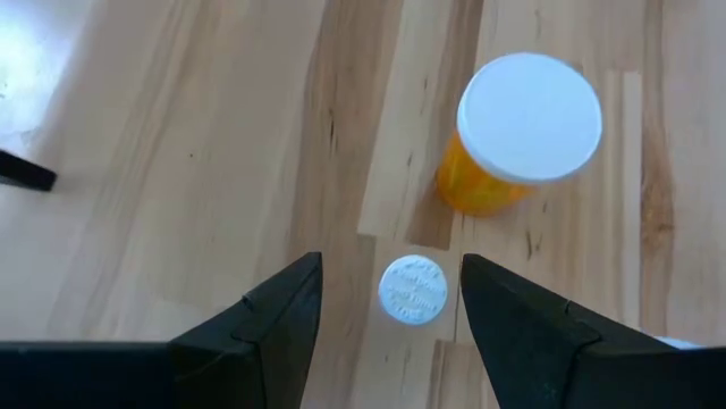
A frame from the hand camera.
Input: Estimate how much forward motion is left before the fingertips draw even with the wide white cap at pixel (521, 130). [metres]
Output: 0.020 m
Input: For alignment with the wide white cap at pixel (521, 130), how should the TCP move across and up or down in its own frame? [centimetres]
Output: 3.9 cm to the right, then 3.9 cm up
